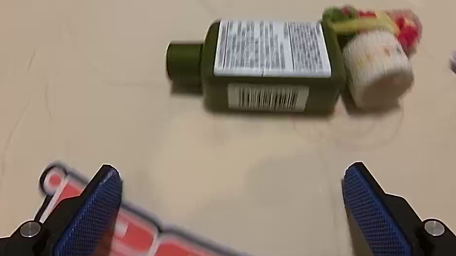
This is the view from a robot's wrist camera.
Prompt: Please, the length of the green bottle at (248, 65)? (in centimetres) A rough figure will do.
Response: 8cm

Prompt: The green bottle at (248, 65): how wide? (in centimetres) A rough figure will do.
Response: 4cm

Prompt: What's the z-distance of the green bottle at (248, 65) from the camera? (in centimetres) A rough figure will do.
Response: 12cm

